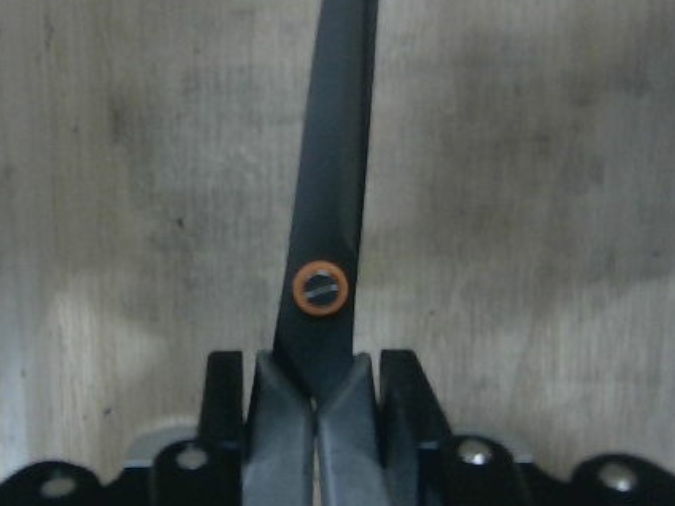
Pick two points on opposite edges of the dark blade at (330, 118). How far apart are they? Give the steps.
Physical size ~ 1.2 cm
Endpoints: (306, 117), (369, 121)
Apparent size = sqrt((369 - 306)**2 + (121 - 117)**2) = 63 px
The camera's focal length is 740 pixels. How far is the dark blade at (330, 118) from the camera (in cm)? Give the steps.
Depth = focal length * physical size / apparent size = 740 * 1.2 / 63 = 14.1 cm
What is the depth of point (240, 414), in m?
0.132
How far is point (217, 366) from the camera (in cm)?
15.1
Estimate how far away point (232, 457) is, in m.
0.120
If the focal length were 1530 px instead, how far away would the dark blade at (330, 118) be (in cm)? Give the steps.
Depth = focal length * physical size / apparent size = 1530 * 1.2 / 63 = 29.1 cm
